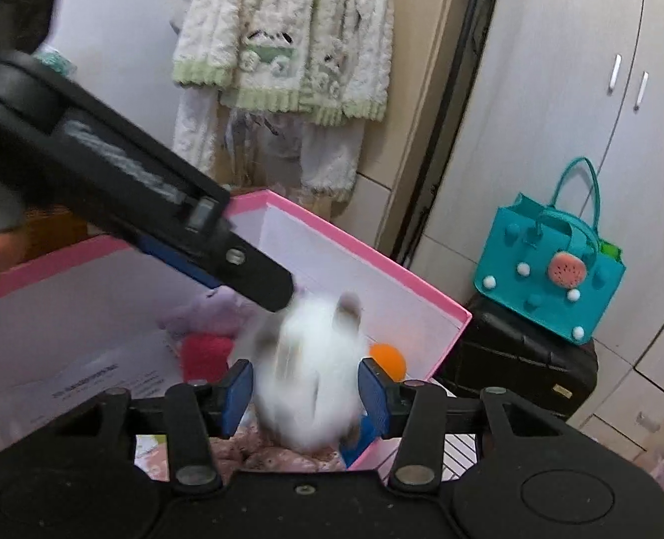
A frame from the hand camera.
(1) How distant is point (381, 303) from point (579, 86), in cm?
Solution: About 76.4 centimeters.
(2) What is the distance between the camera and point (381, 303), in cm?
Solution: About 28.6 centimeters.
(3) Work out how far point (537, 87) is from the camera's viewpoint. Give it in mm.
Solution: About 686 millimeters.
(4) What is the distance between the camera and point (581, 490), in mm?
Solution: About 42 millimeters.
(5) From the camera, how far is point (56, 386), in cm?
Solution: About 21.3 centimeters.
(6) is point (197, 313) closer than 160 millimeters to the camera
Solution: No.
